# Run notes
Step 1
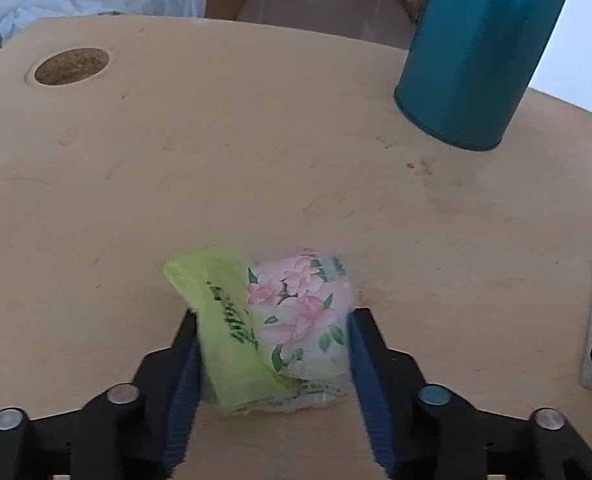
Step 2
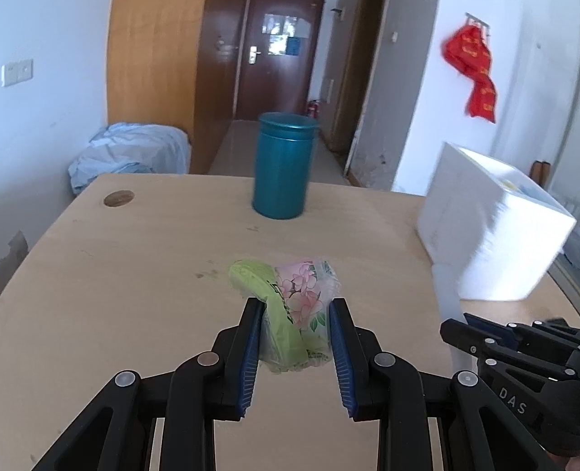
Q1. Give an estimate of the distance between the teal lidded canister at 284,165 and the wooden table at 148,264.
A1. 21.6 cm

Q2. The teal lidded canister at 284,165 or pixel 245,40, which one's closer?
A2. the teal lidded canister at 284,165

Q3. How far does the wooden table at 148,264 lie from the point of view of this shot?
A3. 29.9 cm

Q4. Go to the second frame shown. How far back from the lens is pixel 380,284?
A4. 32.5 cm

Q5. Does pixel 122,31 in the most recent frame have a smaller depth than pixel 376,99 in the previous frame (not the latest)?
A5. no

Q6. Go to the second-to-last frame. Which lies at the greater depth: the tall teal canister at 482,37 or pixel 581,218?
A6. pixel 581,218

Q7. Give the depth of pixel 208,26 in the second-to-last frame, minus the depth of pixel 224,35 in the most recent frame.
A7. -151.6 cm

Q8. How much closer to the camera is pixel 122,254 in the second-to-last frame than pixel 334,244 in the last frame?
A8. 23.3 cm

